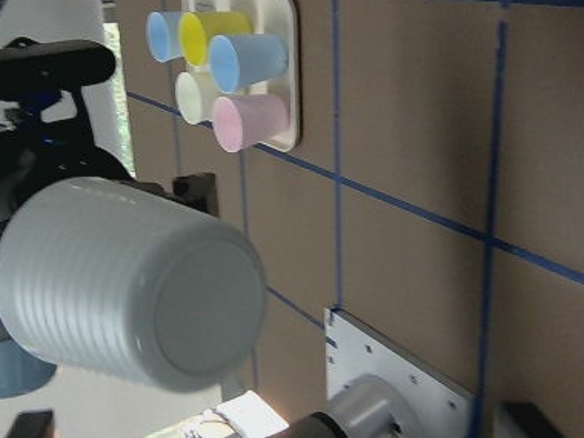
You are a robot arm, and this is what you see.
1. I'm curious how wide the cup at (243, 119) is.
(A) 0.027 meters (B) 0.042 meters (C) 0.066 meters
(C) 0.066 meters
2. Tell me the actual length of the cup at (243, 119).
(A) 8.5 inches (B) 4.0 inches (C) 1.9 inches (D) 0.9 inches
(B) 4.0 inches
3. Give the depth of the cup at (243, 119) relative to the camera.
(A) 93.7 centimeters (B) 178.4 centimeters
(A) 93.7 centimeters
